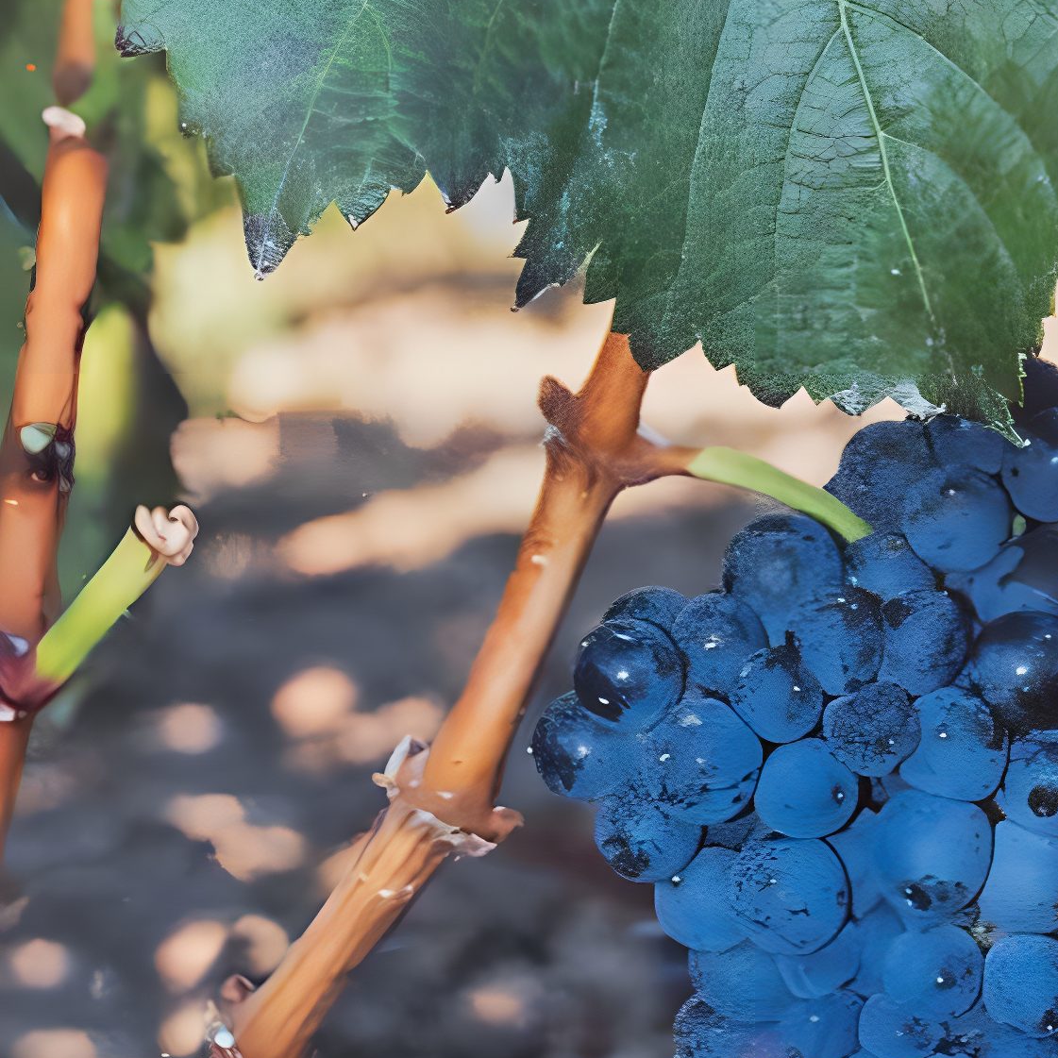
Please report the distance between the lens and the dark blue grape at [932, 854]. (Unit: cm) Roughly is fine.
21 cm

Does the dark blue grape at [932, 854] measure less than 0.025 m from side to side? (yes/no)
Yes

